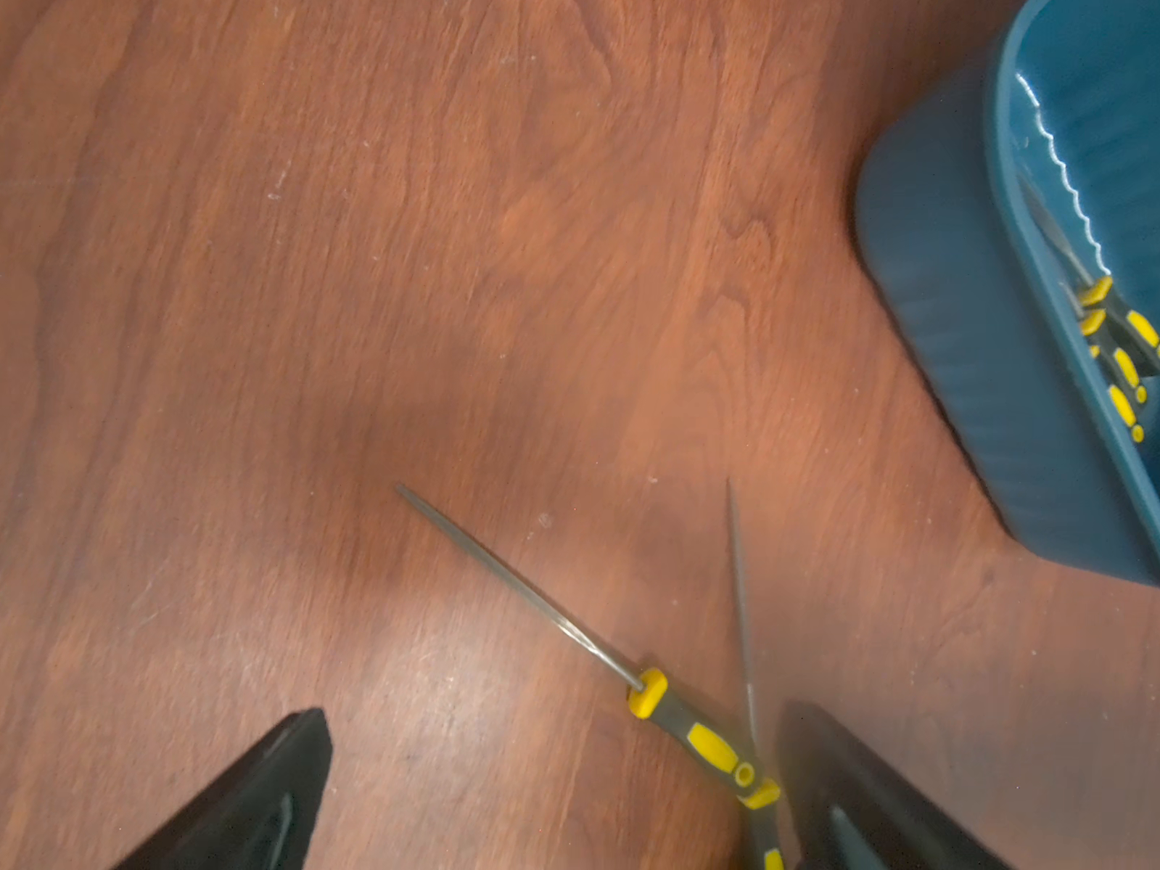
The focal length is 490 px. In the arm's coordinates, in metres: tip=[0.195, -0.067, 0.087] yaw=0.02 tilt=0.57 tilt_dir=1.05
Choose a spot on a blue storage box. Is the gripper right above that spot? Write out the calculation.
Blue storage box: at (1107, 109)
Where the gripper would land: (489, 599)
Error right in the image ~ 0.292 m
Error up in the image ~ 0.198 m
Image right, in the arm's axes = (cos(yaw), sin(yaw)) = (cos(0.02), sin(0.02)) = (1.000, 0.020)
Image up, in the arm's axes = (-sin(yaw), cos(yaw)) = (-0.020, 1.000)
Move = error right * image right + error up * image up = 0.292 * (1.000, 0.020) + 0.198 * (-0.020, 1.000) = (0.288, 0.204) m
Target = tip + move = (0.195, -0.067) + (0.288, 0.204) = (0.483, 0.137) m
Length of the move = sqrt(0.288**2 + 0.204**2) = 0.353 m
Lined up (within 0.02 m)? 0.353 >= 0.02, so no
